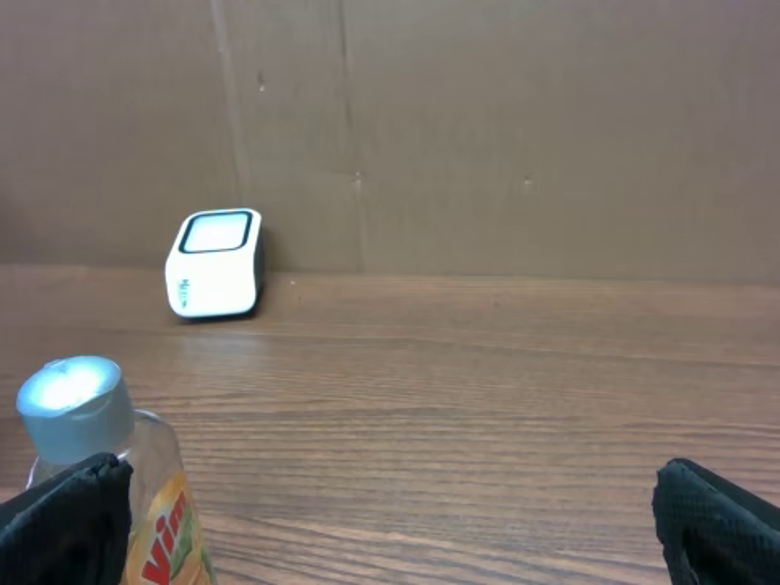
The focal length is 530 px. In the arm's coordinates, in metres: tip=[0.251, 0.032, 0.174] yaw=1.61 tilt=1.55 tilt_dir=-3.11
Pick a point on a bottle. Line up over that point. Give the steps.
Bottle: at (80, 420)
Spot straight below the gripper: below the image
Error right in the image ≈ -0.106 m
Error up in the image ≈ 0.063 m
Image right, in the arm's axes = (cos(yaw), sin(yaw)) = (cos(1.61), sin(1.61)) = (-0.039, 0.999)
Image up, in the arm's axes = (-sin(yaw), cos(yaw)) = (-0.999, -0.039)
Move = error right × image right + error up × image up = -0.106 × (-0.039, 0.999) + 0.063 × (-0.999, -0.039) = (-0.059, -0.108) m
Goal = tip + move = (0.251, 0.032) + (-0.059, -0.108) = (0.192, -0.076) m
Distance to move = √((-0.059)² + (-0.108)²) = 0.123 m
Lined up before moving (within 0.02 m)? 0.123 ≥ 0.02, so no
